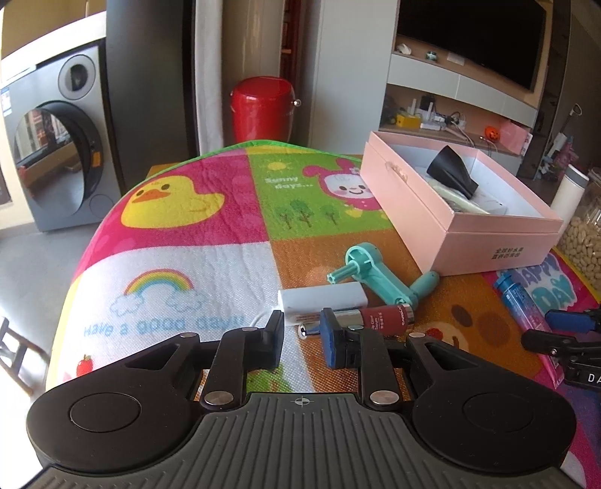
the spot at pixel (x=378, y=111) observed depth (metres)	1.500
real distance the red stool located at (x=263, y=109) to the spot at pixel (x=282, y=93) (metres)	0.098
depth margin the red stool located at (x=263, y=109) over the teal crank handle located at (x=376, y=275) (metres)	0.730
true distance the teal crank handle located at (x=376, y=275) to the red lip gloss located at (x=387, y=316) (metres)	0.052
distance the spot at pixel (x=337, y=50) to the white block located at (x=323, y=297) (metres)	1.517
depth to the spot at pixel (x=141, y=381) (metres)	0.060
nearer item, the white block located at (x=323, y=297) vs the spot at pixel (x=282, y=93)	white block located at (x=323, y=297)
